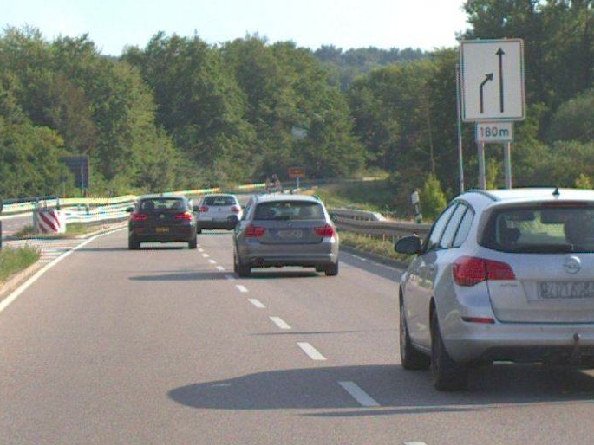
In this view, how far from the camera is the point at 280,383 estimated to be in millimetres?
23333

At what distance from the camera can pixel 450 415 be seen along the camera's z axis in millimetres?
19866

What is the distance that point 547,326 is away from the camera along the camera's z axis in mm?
20447

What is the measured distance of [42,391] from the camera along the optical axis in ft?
74.4

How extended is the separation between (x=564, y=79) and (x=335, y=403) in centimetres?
3849

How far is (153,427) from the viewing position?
62.8ft

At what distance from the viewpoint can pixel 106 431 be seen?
1883 centimetres

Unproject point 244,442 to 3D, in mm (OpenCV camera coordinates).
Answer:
(-321, 1324, 17966)

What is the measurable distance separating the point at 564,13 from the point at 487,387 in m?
38.5

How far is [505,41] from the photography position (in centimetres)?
5916

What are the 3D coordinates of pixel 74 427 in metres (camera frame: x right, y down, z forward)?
(-1.43, 1.31, 19.10)

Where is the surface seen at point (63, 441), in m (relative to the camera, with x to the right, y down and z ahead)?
(-1.42, 1.33, 18.11)

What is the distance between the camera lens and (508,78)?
2330 inches

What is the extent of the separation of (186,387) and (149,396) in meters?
1.09

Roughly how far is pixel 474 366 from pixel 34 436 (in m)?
3.75

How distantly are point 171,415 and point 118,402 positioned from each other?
1.63m

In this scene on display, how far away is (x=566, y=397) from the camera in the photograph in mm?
21522

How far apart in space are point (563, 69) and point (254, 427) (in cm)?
4051
